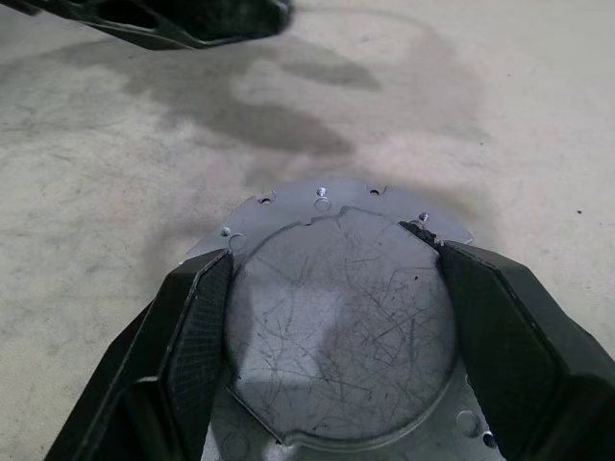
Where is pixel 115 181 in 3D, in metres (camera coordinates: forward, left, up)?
(0.159, 0.079, 0.020)

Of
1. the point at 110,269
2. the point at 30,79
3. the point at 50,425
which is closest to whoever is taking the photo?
the point at 50,425

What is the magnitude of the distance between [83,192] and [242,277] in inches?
3.86

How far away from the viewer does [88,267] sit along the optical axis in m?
0.14

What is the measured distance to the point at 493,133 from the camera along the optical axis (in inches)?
6.78

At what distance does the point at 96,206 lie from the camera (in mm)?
152

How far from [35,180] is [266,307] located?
131mm

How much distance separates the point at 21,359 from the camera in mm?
117

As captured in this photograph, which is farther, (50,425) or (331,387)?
(50,425)

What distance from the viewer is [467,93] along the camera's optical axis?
0.615 feet

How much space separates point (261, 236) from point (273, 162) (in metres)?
0.06

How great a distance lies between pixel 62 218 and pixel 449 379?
0.488 feet

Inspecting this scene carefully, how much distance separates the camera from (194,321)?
0.07m

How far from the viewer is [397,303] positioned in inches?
3.69

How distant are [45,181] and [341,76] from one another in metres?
0.15

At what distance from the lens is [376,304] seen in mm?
94

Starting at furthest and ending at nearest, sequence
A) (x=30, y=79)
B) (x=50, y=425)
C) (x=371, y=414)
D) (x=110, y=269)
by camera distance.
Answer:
(x=30, y=79), (x=110, y=269), (x=50, y=425), (x=371, y=414)

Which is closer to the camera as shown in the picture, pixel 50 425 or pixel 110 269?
pixel 50 425

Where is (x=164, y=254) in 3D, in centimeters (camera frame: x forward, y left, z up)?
(13.7, 5.0, -0.9)

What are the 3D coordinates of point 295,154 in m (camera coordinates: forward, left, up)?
(0.166, 0.003, 0.033)

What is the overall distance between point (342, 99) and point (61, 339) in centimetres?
15.4

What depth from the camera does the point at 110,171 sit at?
163 millimetres

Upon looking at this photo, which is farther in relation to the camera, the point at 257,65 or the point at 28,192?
the point at 257,65
